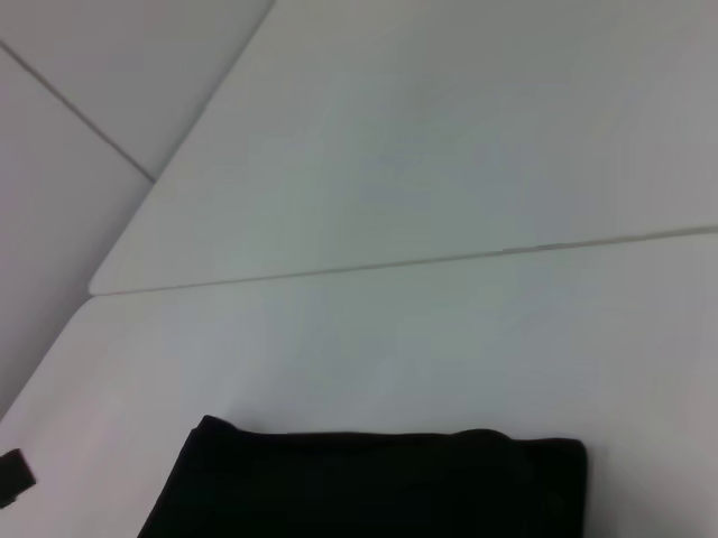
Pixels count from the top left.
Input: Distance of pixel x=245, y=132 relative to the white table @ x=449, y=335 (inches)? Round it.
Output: Approximately 19 in
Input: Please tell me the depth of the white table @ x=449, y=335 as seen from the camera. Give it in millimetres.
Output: Approximately 392 mm
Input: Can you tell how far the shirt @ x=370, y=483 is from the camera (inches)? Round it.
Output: Approximately 14 in
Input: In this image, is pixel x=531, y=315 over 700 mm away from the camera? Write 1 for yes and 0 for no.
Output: 0
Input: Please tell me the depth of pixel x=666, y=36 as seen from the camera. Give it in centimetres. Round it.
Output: Approximately 45 cm
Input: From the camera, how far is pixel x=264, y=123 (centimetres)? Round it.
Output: Approximately 77 cm
